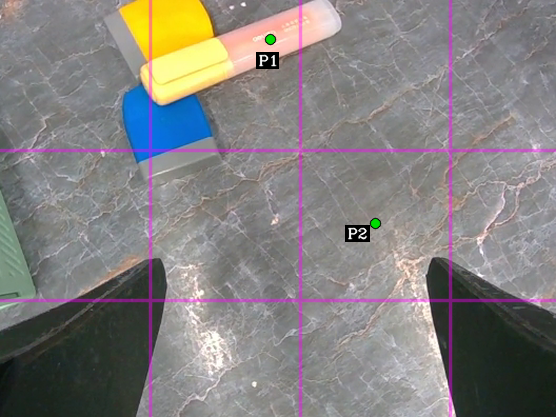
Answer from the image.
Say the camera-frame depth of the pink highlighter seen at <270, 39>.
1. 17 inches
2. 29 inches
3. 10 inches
3. 10 inches
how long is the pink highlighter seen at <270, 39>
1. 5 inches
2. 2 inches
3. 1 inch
1. 5 inches
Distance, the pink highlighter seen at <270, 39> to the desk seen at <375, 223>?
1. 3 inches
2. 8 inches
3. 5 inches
3. 5 inches
